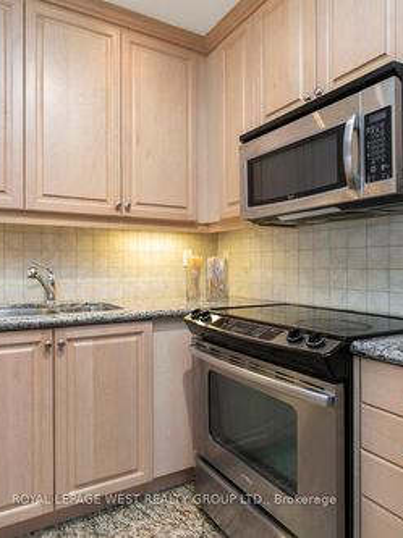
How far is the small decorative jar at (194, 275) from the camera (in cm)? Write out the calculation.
Edges: (195, 254), (192, 302)
True size: about 27.7 cm
Size in the image = sqrt((195 - 192)^2 + (302 - 254)^2) = 48 px
Focal length: about 410 px
Depth = focal length * true size / size in the image = 410 * 27.7 / 48 = 236.6 cm
